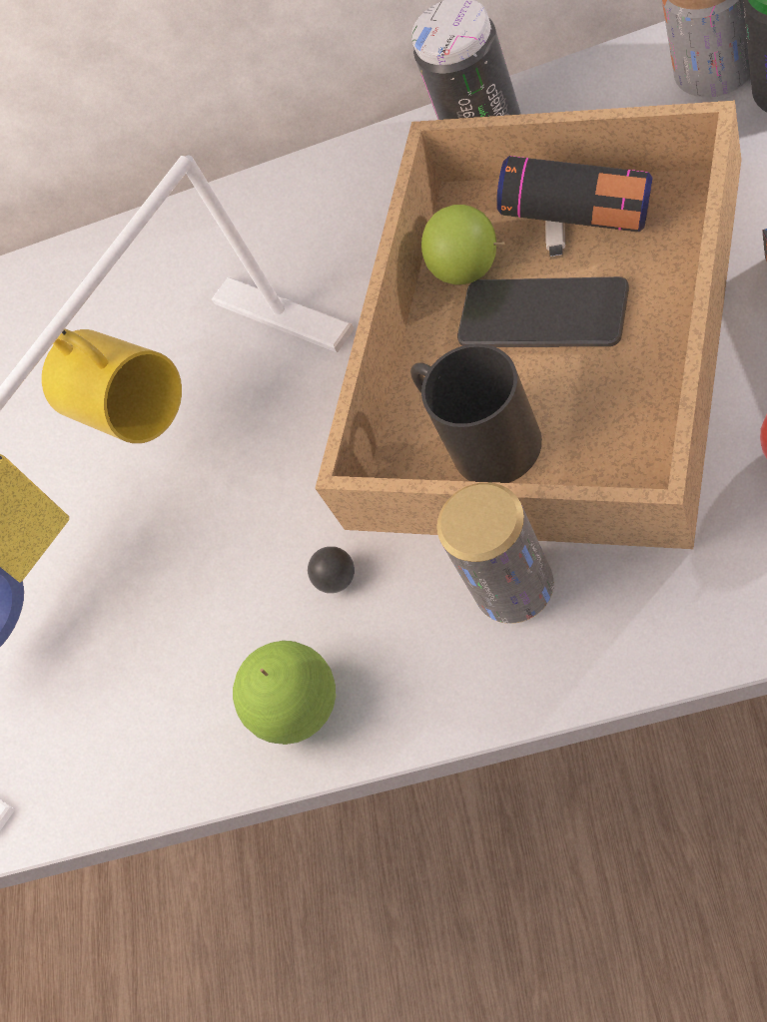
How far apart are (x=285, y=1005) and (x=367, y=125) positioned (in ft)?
3.585

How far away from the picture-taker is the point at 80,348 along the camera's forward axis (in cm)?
107.0

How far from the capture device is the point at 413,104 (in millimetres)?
1441

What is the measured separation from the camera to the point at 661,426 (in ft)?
3.622

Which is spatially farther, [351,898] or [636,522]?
[351,898]

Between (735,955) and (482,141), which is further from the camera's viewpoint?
(735,955)

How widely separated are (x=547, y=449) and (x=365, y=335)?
0.188 meters

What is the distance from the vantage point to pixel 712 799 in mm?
1658

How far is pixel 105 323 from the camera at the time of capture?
53.79 inches

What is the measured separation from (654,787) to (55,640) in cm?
84.3

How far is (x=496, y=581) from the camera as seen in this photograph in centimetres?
99.3

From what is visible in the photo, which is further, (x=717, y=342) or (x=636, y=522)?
(x=717, y=342)

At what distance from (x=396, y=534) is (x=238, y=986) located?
86.9cm

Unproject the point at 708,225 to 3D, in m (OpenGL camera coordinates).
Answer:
(0.270, 0.237, -1.098)

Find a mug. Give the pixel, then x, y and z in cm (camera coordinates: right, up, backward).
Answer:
(472, 398), at (7.7, 9.7, -114.2)

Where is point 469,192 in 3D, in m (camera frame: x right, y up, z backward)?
(0.084, 0.312, -1.294)

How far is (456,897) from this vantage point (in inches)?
66.84

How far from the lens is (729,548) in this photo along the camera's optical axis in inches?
40.83

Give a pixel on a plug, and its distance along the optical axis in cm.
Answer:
(555, 239), 122.2 cm
